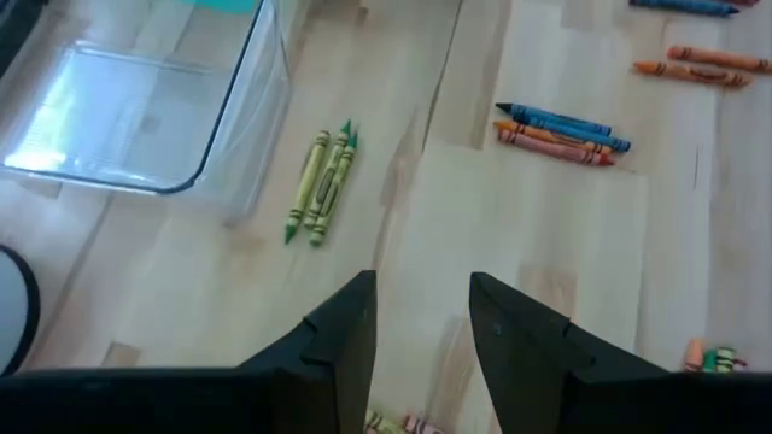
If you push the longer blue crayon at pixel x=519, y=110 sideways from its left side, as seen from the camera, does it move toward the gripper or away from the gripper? away from the gripper
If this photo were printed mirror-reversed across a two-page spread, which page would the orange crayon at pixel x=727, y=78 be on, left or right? left
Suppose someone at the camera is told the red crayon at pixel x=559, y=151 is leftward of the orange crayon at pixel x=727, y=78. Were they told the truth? yes
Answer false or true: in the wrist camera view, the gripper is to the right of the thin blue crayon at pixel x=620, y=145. false
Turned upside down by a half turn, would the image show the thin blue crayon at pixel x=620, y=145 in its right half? no
